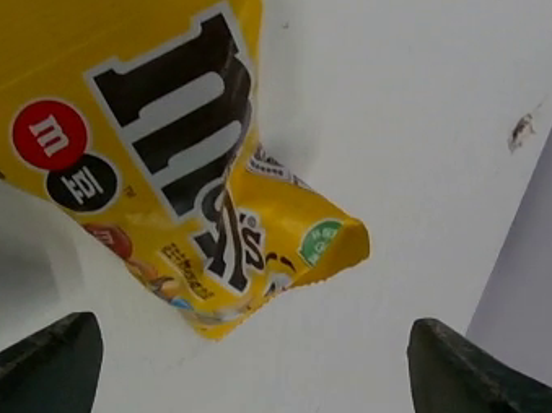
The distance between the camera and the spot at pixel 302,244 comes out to 183 millimetres.
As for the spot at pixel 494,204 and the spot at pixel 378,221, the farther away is the spot at pixel 494,204.
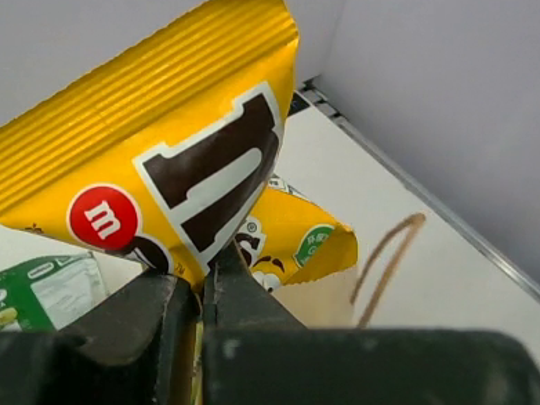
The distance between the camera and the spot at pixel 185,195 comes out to 100 millimetres.
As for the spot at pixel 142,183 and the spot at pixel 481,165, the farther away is the spot at pixel 481,165.
